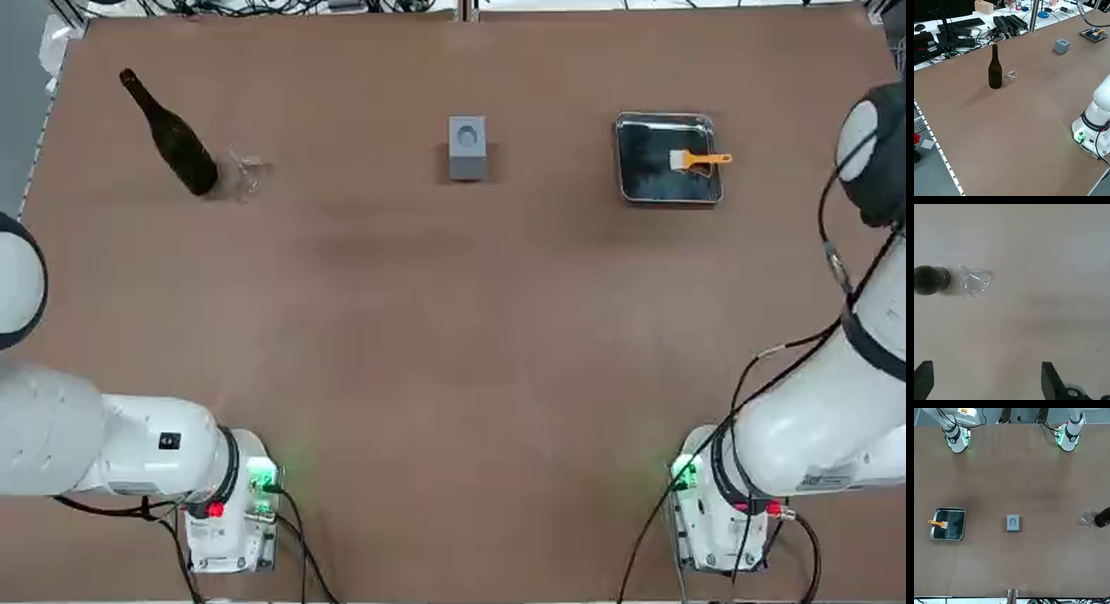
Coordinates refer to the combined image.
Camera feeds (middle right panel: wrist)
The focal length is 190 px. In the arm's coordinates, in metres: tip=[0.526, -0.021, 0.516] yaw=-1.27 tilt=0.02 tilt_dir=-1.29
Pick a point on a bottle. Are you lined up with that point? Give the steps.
Bottle: pixel (919, 280)
Where the gripper would land: (996, 299)
Error right in the picture: about -0.189 m
Error up in the picture: about 0.066 m
Picture right, in the arm's axes = (cos(yaw), sin(yaw)) = (cos(-1.27), sin(-1.27)) = (0.296, -0.955)
Picture up, in the arm's axes = (-sin(yaw), cos(yaw)) = (0.955, 0.296)
Move = error right * picture right + error up * picture up = -0.189 * (0.296, -0.955) + 0.066 * (0.955, 0.296) = (0.007, 0.200) m
Goal = tip + move = (0.526, -0.021) + (0.007, 0.200) = (0.533, 0.179) m
Length of the move = sqrt(0.007^2 + 0.200^2) = 0.200 m
Lined up (within 0.02 m)? 0.200 >= 0.02, so no
